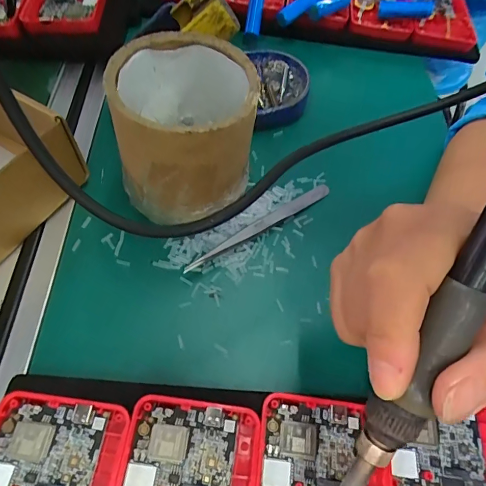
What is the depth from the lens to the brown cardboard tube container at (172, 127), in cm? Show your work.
Edge pixels: (181, 32), (181, 223)
Real size across the line of sight: about 12.4 cm
Size in the image = 223 - 32 = 191 px
Focal length: about 400 px
Depth = focal length * real size / size in the image = 400 * 12.4 / 191 = 26.0 cm
